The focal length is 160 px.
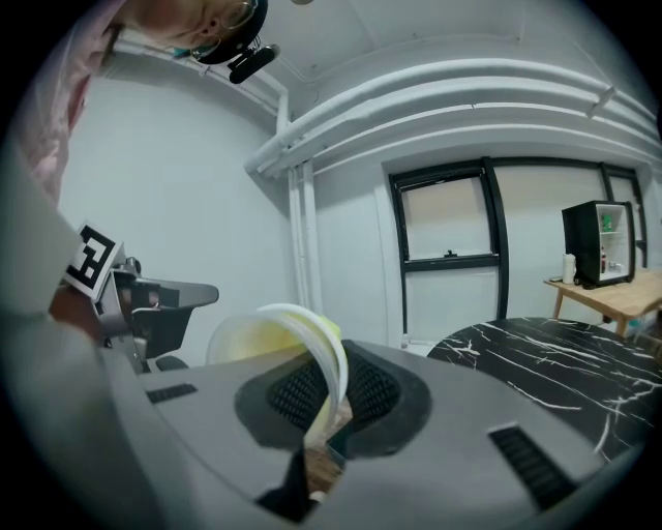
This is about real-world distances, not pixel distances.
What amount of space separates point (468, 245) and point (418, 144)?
3.151 ft

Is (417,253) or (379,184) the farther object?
(417,253)

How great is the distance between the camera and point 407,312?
143.7cm

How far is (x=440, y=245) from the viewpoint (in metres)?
1.26

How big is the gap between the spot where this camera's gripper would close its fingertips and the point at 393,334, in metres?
1.34

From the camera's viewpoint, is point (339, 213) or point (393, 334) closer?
point (393, 334)

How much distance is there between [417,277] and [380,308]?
47.8cm

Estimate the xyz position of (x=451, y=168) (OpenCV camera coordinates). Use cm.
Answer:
(104.7, -85.6, 107.7)

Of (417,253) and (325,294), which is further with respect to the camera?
(325,294)

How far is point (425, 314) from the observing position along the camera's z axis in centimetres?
134.9

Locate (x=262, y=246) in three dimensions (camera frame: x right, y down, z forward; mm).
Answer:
(-720, -160, 1443)

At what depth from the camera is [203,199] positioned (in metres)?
0.99

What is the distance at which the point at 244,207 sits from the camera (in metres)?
1.30

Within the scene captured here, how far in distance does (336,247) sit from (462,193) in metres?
1.28

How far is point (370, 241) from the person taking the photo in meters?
1.27

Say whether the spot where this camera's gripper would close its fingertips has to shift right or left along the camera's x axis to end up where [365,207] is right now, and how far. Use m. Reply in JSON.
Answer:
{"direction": "right", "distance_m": 0.266}

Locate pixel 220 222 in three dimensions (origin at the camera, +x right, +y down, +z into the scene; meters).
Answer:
(-0.969, -0.348, 1.120)

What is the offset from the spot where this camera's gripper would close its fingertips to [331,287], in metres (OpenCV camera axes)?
(-0.030, 0.183, 1.399)

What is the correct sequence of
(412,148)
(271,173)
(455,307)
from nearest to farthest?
(412,148)
(455,307)
(271,173)

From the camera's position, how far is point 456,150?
2.901 ft

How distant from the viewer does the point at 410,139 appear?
1.01 m

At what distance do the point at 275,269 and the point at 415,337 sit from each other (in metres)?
1.61

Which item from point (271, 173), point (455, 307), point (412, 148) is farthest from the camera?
point (271, 173)

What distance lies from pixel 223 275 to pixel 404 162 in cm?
180.7

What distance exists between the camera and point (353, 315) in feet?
4.63

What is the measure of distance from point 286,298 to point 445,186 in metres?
1.95

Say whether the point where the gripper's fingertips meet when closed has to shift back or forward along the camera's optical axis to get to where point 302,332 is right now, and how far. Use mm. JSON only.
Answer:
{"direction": "back", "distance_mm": 20}
